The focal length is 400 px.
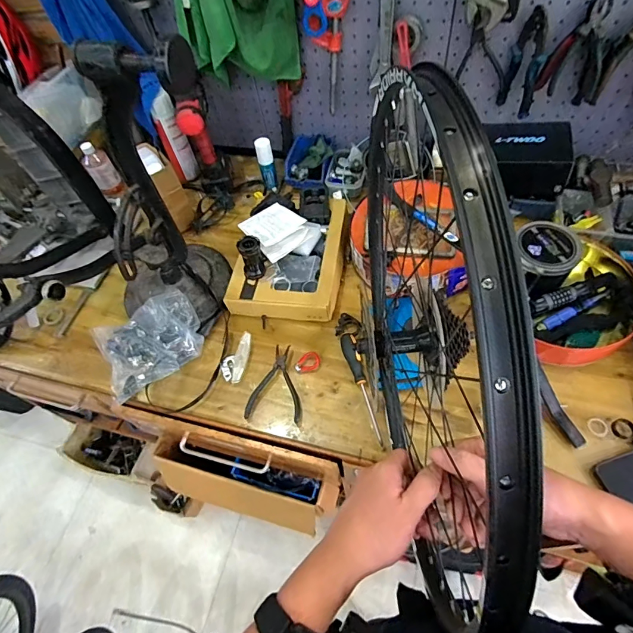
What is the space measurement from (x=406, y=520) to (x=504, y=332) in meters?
0.22

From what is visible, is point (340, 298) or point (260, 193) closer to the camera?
point (340, 298)

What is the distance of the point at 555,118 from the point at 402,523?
93.2 centimetres

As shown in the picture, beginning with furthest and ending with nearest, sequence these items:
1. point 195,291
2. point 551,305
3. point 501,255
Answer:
point 195,291 > point 551,305 > point 501,255

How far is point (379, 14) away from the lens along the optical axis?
779 mm

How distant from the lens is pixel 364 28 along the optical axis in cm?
83.3

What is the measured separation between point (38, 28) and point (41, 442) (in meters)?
1.50

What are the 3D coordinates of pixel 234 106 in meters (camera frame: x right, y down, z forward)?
(-0.224, -0.574, 1.092)

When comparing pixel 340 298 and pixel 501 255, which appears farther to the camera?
pixel 340 298

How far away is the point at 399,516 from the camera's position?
13.48 inches

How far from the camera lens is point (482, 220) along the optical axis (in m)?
0.22

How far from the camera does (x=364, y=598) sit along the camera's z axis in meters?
1.24

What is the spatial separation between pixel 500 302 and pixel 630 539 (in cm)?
24.2

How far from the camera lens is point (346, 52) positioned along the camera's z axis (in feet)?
2.89

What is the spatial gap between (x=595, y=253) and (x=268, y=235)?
0.69m

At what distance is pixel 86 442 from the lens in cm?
140.3

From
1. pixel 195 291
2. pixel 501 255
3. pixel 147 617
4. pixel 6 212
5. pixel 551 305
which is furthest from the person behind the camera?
pixel 147 617

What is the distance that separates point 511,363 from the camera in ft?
0.67

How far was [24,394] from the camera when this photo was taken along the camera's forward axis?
1.01m

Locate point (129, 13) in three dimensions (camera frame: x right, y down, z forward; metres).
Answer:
(-0.426, -0.691, 0.913)

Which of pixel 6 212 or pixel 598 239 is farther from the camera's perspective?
pixel 6 212

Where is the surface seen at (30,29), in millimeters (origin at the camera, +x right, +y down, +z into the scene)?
(-785, -788, 1102)

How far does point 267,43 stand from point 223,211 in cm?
39.8
